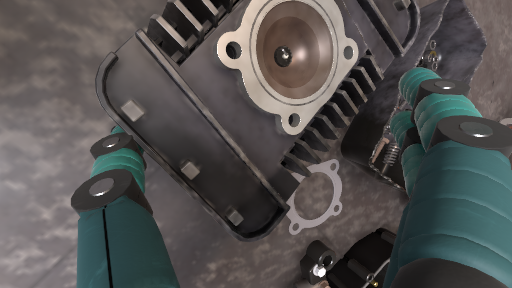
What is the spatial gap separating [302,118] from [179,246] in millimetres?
163

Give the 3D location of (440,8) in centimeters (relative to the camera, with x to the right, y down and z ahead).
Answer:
(19.6, -14.4, 24.8)

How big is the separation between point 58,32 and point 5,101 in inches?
2.20

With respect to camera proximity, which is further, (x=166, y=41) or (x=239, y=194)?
(x=239, y=194)

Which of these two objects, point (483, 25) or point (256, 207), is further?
point (483, 25)

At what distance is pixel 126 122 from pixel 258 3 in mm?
93

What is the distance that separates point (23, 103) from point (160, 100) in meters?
0.110

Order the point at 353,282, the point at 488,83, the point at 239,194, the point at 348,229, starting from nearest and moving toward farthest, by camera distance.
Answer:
the point at 239,194 < the point at 353,282 < the point at 348,229 < the point at 488,83

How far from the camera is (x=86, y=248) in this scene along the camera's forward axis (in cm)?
6.2

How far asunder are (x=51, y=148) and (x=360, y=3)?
0.793ft

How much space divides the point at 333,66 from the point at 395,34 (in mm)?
77

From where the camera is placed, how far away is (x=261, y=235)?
15.4 centimetres

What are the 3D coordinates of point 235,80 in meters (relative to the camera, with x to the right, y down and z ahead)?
(-0.012, -0.037, 0.137)

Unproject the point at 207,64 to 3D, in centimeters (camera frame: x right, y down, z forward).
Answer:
(-2.7, -4.4, 12.9)

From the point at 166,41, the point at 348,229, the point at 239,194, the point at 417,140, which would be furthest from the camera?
the point at 348,229

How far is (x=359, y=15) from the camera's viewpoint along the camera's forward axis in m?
0.169

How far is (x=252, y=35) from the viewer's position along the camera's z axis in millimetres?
129

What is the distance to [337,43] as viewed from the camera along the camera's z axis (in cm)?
15.5

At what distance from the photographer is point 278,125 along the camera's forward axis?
0.495 ft

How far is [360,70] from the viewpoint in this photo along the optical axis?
171 millimetres

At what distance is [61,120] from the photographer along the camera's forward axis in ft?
0.540

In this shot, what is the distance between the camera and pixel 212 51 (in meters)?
0.129

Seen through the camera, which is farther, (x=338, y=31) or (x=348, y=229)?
(x=348, y=229)
